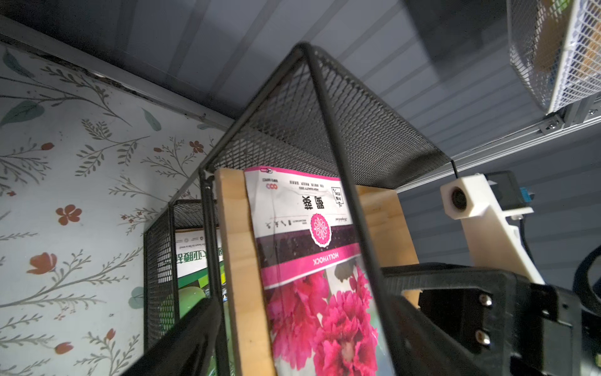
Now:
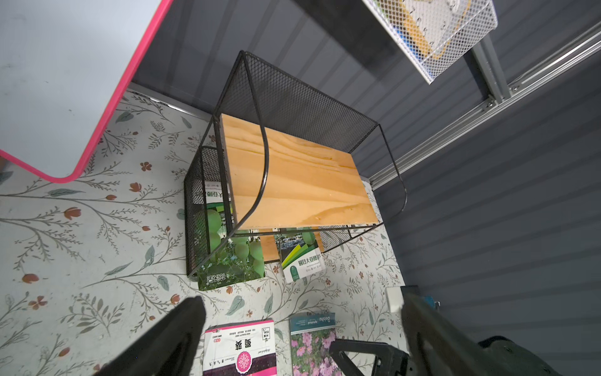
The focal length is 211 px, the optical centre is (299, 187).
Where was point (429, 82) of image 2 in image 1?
[549, 112]
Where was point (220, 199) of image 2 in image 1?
[204, 263]
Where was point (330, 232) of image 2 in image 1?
hidden
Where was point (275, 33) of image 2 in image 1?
out of view
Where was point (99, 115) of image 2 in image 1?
out of view
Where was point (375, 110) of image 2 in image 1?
[419, 118]
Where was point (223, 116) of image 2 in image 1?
[223, 173]
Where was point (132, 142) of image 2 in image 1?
[38, 165]
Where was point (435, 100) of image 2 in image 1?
[494, 114]
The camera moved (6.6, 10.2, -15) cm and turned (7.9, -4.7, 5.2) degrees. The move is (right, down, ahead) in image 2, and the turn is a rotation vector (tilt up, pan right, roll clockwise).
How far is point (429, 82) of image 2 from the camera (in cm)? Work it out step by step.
Match in image 1: (549, 112)
Lens distortion: small, but non-square pixels can throw off triangulation
Estimated depth: about 37.7 cm
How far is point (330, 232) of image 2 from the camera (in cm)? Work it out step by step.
Match in image 1: hidden, so can't triangulate
Estimated depth: about 55.2 cm
